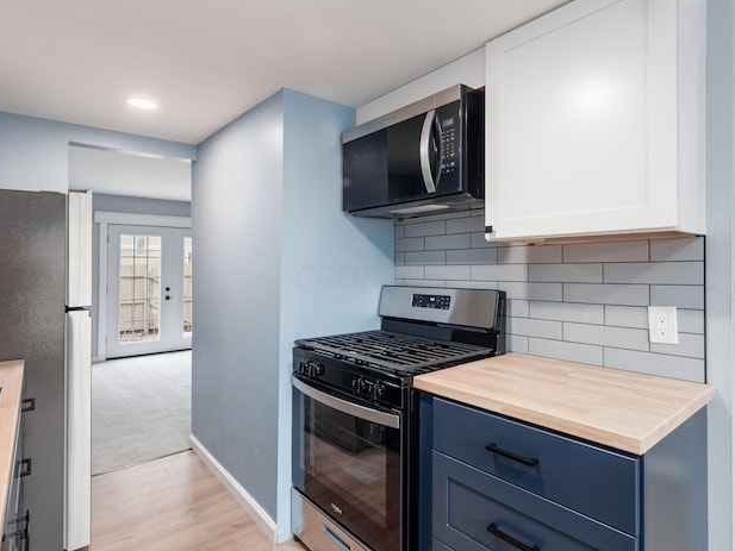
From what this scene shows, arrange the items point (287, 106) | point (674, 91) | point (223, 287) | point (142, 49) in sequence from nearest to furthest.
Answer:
point (674, 91) < point (142, 49) < point (287, 106) < point (223, 287)

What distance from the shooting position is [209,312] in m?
2.83

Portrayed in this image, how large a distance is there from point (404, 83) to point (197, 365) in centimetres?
228

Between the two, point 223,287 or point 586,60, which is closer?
point 586,60

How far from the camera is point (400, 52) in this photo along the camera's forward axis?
5.81 ft

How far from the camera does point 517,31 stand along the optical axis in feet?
5.05

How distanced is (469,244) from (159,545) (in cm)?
206

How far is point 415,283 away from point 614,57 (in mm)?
1381

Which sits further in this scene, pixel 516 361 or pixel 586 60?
pixel 516 361

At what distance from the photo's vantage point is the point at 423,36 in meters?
1.64

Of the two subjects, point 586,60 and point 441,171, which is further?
point 441,171

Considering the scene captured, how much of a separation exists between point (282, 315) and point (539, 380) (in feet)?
3.85

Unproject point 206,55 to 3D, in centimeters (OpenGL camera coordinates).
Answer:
(-66, 90, -178)

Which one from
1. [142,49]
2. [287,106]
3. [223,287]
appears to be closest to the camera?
[142,49]

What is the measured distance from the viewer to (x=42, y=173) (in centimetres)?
246

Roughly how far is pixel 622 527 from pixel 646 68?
1204 mm

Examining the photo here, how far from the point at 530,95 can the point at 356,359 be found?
3.78ft

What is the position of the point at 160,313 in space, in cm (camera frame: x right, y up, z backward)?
(-297, -54, -625)

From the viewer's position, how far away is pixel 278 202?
2102 mm

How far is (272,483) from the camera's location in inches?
84.2

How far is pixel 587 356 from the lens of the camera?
1.65 metres

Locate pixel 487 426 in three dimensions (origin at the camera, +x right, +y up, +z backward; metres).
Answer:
(0.35, -0.44, -1.26)

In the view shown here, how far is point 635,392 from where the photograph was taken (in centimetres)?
129
